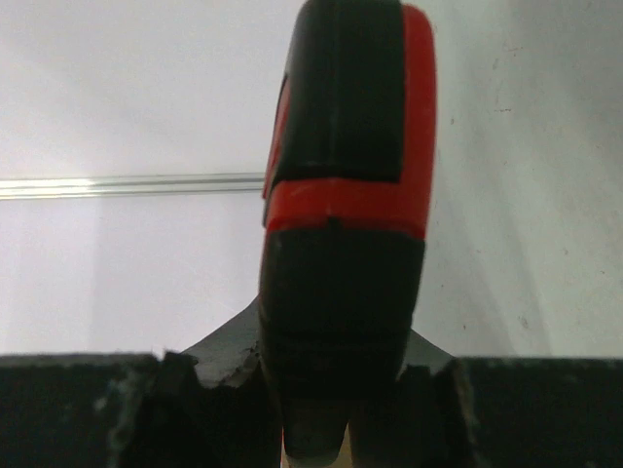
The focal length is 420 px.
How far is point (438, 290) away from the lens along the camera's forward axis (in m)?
0.30

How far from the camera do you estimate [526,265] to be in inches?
7.91

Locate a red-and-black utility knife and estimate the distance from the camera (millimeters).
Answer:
[343,186], 48 millimeters

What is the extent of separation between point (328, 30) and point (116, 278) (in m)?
0.84

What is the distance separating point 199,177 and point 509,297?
0.73 meters

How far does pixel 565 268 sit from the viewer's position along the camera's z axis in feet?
0.57

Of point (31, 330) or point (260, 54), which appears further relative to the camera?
point (31, 330)

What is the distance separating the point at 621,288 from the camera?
0.15 meters

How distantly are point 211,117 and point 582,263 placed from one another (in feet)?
1.96

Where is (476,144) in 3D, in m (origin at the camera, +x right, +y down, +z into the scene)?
(0.096, -0.052, 0.243)

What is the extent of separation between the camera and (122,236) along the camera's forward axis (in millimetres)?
820

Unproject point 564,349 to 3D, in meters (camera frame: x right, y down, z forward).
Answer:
(0.108, 0.049, 0.176)

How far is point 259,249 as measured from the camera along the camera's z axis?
838 millimetres

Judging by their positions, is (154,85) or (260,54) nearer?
(260,54)

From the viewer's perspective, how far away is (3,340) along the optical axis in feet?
2.42

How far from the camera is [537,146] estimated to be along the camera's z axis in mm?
189

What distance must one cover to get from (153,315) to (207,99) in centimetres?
40.5

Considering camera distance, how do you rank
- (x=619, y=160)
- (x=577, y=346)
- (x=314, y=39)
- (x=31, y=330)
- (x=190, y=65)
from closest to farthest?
(x=314, y=39) < (x=619, y=160) < (x=577, y=346) < (x=190, y=65) < (x=31, y=330)
